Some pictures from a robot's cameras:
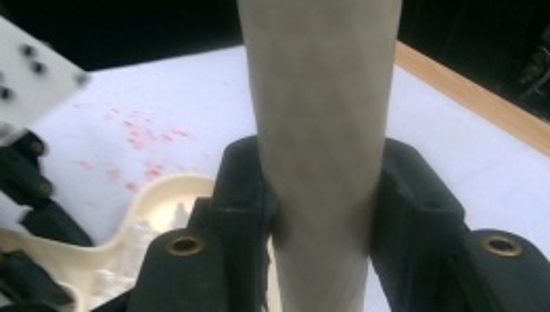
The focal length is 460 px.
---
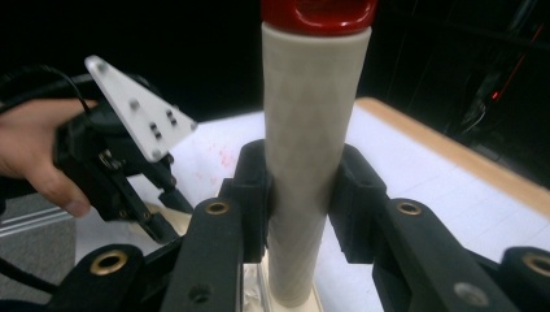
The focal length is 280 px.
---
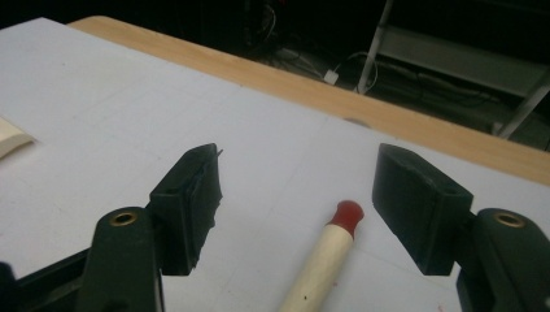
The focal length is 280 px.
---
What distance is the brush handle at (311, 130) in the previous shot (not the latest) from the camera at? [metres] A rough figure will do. Relative to the camera, the brush handle at (311, 130) in the previous shot (not the latest) sits at a depth of 0.07 m.
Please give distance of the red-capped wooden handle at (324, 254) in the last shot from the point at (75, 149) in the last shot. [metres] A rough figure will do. The red-capped wooden handle at (324, 254) in the last shot and the point at (75, 149) in the last shot sit about 0.25 m from each other.
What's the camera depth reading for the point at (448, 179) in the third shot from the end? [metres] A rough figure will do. From the lens, the point at (448, 179) in the third shot from the end is about 0.37 m away.
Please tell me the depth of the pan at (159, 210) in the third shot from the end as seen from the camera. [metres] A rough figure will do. The pan at (159, 210) in the third shot from the end has a depth from the camera of 0.29 m.
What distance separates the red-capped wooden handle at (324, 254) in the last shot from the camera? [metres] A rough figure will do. The red-capped wooden handle at (324, 254) in the last shot lies at roughly 0.19 m from the camera.
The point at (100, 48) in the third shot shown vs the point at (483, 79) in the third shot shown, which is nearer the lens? Of the point at (100, 48) in the third shot shown and the point at (483, 79) in the third shot shown, the lower depth value goes to the point at (100, 48) in the third shot shown.
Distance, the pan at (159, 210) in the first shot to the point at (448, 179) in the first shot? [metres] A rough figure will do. From the pan at (159, 210) in the first shot to the point at (448, 179) in the first shot it is 0.23 m.
